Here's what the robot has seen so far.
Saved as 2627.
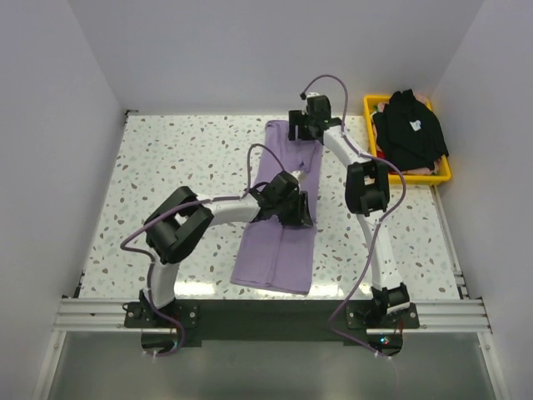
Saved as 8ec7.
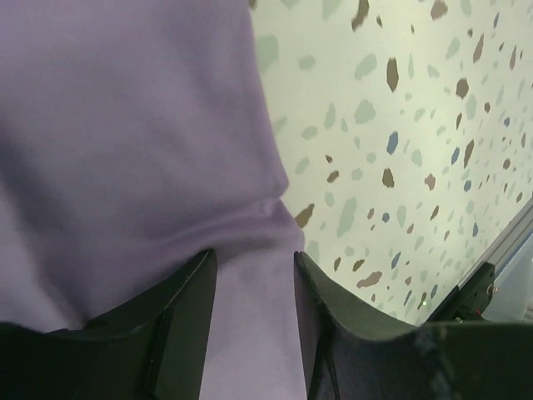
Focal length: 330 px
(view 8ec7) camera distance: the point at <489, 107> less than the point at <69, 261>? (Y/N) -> N.
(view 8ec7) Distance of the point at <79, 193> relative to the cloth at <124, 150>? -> Somewhere around 2.2 centimetres.
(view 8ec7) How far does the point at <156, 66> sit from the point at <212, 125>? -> Roughly 3.2 centimetres in a straight line.
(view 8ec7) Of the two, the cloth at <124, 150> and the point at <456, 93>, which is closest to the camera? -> The cloth at <124, 150> is closest.
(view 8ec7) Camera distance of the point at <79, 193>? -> 11.5 centimetres or so.
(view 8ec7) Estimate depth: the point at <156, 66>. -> Approximately 12.0 centimetres.
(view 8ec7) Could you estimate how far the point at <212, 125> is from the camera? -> 13.9 centimetres from the camera.
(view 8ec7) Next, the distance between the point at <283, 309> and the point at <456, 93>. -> Estimated: 22.0 centimetres.
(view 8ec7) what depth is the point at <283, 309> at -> Roughly 19.7 centimetres.
